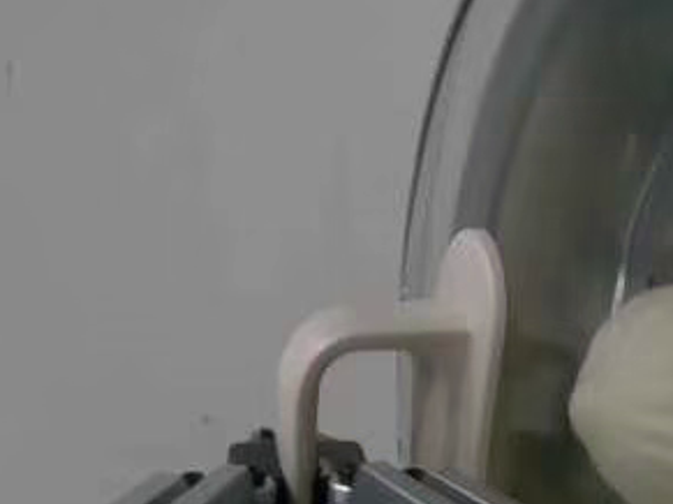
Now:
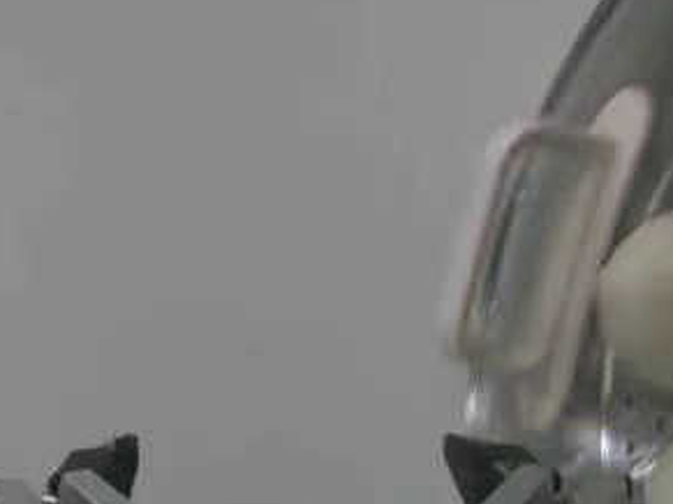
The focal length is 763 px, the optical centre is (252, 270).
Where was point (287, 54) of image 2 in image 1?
[179, 84]
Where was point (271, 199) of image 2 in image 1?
[194, 256]
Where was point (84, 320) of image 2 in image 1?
[12, 432]
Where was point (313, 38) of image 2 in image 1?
[205, 59]
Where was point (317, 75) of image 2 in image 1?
[219, 101]
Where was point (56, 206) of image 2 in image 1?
out of view
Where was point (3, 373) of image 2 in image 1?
out of view
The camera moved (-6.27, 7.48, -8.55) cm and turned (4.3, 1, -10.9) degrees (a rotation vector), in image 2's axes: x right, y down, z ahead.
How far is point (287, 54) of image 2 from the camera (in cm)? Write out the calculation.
In image 1: (179, 84)
Lens distortion: small
With the camera's turn undone = (179, 84) rotated by (-4.3, -1, 10.9) degrees = (197, 132)
Disparity in x = 197 - 287 = -90 px
Pixels from centre = 197 - 252 = -55 px
Depth = (focal length * move right - pixels from centre * move ahead) / disparity = (763 * (-6.27) - (-55) * (-8.55)) / (-90) = (-4784.01 - 470.25) / (-90) = -5254.26 / (-90) = 58.4 cm
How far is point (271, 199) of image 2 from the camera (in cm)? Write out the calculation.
In image 1: (194, 256)
Lens distortion: small
With the camera's turn undone = (194, 256) rotated by (-4.3, -1, 10.9) degrees = (179, 301)
Disparity in y = 301 - 199 = 102 px
Pixels from centre = 301 - 270 = 31 px
Depth = (focal length * move down - pixels from centre * move ahead) / disparity = (763 * 7.48 - 31 * (-8.55)) / 102 = (5707.24 - (-265.05)) / 102 = 5972.29 / 102 = 58.6 cm
